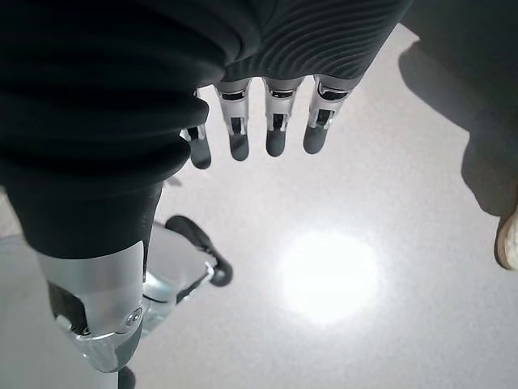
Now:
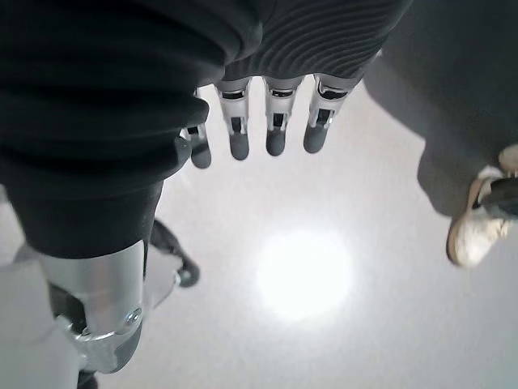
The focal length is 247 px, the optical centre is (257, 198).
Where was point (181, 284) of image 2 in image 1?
[216, 283]
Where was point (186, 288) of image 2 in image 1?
[220, 287]
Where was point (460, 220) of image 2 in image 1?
[510, 220]
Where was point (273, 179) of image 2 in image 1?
[304, 177]
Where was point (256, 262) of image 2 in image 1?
[288, 263]
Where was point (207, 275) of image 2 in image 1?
[240, 274]
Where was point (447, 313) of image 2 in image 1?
[495, 319]
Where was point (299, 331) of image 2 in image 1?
[334, 334]
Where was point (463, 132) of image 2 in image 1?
[512, 123]
